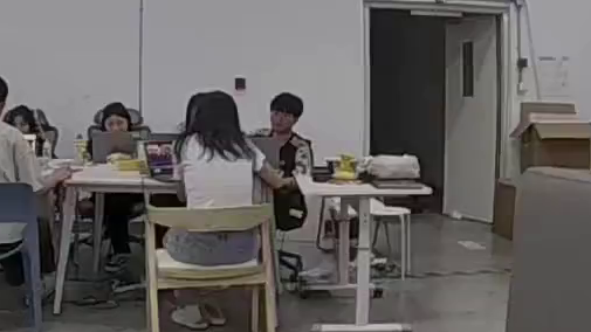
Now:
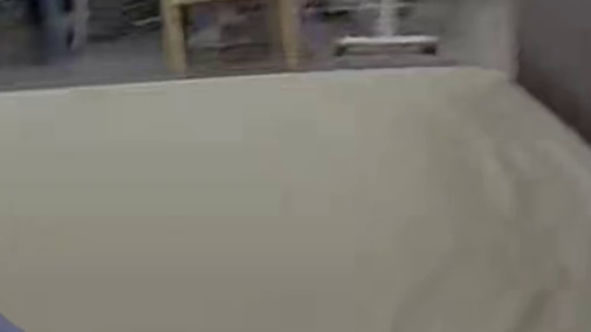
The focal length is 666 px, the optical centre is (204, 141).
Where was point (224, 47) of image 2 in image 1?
[202, 327]
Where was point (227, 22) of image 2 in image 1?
[206, 302]
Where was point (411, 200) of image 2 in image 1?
out of view
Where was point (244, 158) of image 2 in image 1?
out of view
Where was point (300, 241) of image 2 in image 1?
out of view
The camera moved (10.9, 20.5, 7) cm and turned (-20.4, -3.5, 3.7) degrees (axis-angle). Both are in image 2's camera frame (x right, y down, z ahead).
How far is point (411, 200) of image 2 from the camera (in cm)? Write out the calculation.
In image 1: out of view, so can't triangulate
Depth by eye ≈ 79.3 cm
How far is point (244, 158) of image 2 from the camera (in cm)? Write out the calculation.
In image 1: out of view, so can't triangulate
Depth by eye ≈ 95.3 cm
